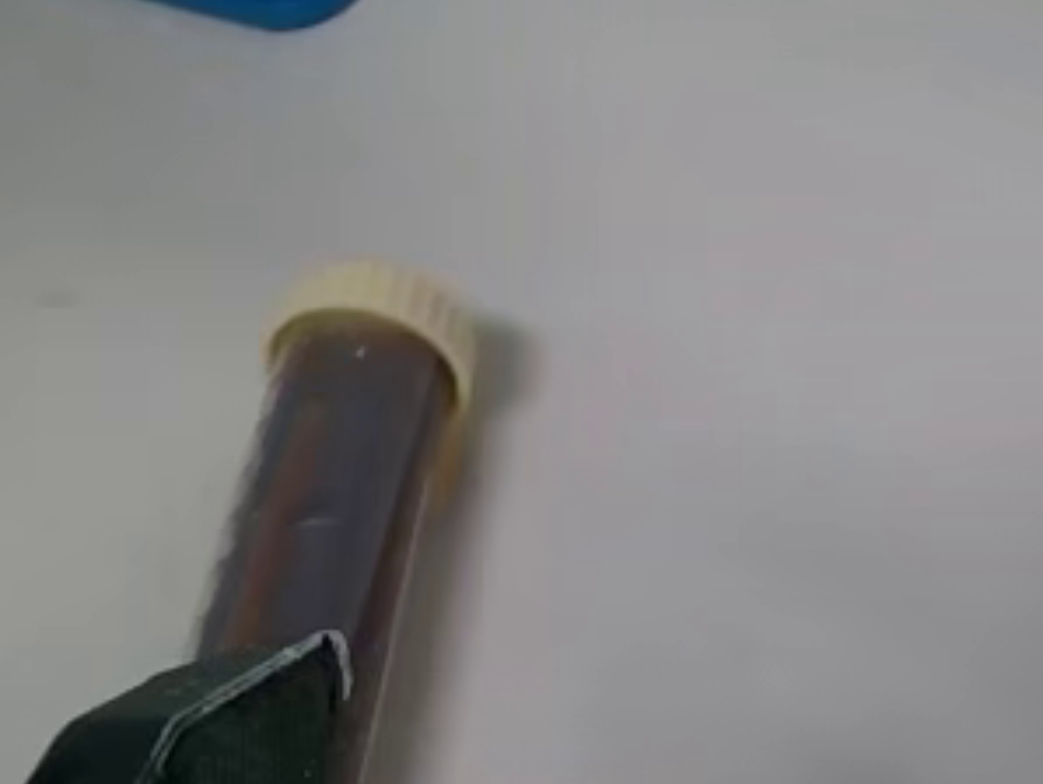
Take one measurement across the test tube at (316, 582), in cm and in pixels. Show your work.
Real size ≈ 2.5 cm
Edges: (223, 565), (401, 599)
Apparent size = √((401 - 223)² + (599 - 565)²) = 181 px
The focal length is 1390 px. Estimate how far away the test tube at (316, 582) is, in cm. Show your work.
Distance from the camera = focal length · real size / apparent size = 1390 · 2.5 / 181 = 19.2 cm
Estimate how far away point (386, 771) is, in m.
0.198
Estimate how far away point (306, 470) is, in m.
0.197
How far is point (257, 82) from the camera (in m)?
0.315
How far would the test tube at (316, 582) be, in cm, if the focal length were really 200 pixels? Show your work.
Distance from the camera = focal length · real size / apparent size = 200 · 2.5 / 181 = 2.8 cm
